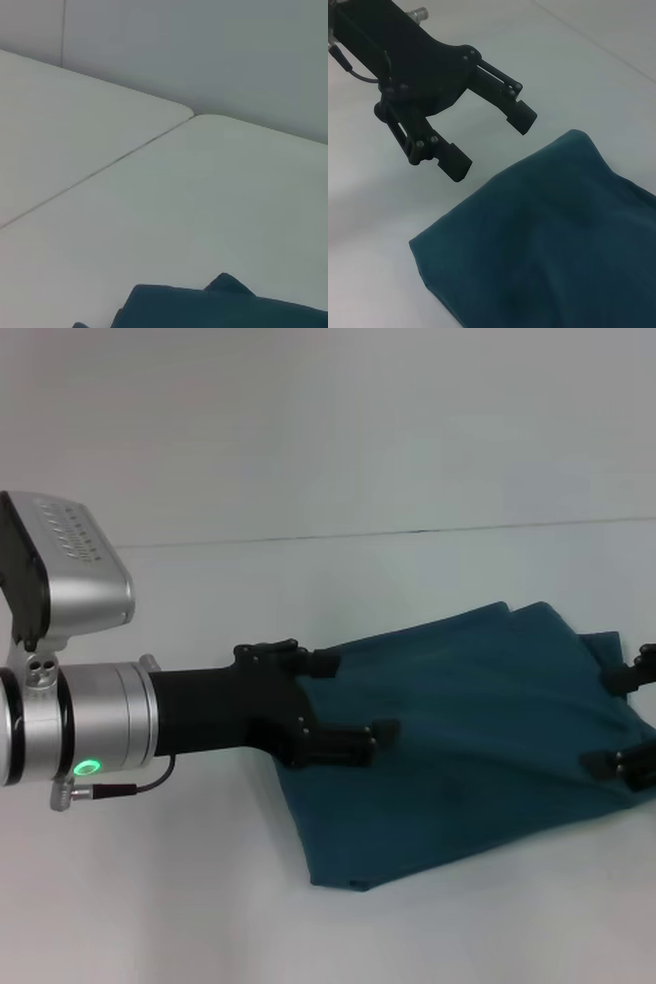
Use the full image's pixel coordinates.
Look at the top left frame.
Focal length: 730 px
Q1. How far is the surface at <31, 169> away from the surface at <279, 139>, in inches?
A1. I'd say 10.5 inches.

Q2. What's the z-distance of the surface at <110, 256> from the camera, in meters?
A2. Somewhere near 0.509 meters.

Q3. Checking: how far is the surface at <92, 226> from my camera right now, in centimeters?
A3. Roughly 54.3 centimeters from the viewpoint.

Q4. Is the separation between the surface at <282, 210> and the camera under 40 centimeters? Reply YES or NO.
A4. NO

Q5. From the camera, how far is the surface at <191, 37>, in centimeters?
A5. I'd say 80.1 centimeters.

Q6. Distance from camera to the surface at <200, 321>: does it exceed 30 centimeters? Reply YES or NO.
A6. YES

